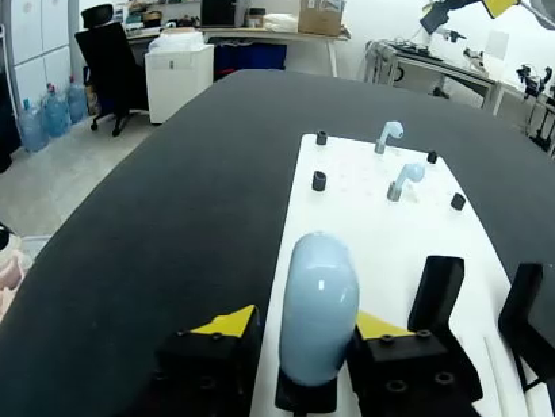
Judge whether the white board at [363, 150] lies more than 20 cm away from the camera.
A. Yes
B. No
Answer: A.
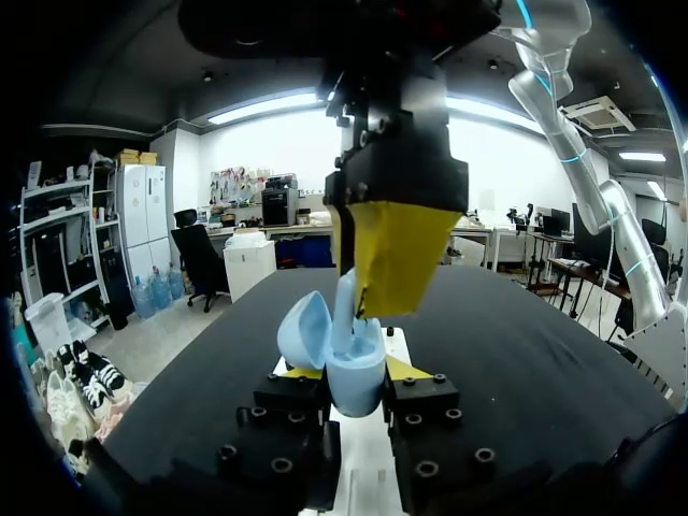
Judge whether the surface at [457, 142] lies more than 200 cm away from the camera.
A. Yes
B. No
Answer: A.
